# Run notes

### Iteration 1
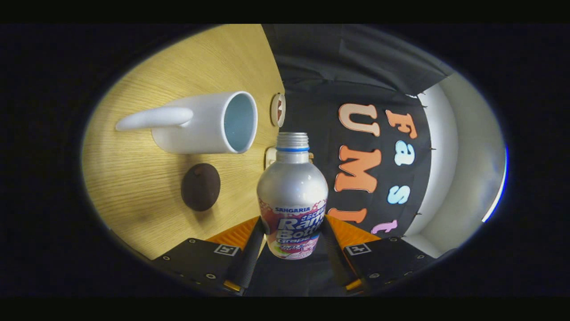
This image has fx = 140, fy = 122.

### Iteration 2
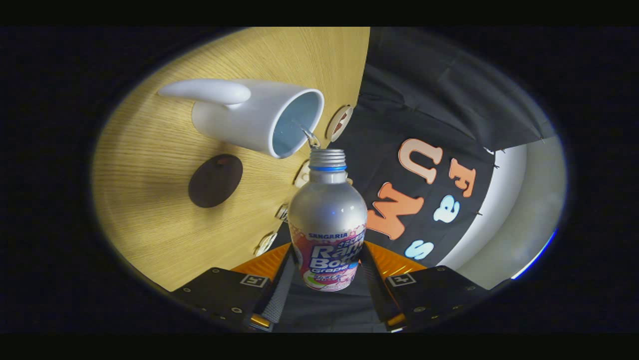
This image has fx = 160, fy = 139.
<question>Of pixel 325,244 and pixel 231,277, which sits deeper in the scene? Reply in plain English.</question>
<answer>I'd go with pixel 325,244.</answer>
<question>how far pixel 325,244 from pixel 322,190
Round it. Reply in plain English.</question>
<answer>Looks like 0.04 metres.</answer>
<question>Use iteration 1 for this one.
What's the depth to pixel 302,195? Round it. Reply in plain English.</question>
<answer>Maybe 0.11 metres.</answer>
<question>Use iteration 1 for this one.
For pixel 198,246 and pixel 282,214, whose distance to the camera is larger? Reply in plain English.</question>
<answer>Pixel 282,214 sits farther back.</answer>
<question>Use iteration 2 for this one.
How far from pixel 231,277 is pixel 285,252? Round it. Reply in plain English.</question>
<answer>Best guess: 0.06 metres.</answer>
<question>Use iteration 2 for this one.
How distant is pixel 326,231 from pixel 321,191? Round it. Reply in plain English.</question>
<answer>About 0.03 metres apart.</answer>
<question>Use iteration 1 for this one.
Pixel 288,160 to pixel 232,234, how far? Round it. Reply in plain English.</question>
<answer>About 0.09 metres apart.</answer>
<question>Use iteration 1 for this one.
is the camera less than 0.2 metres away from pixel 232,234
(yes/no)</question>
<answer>Yes</answer>
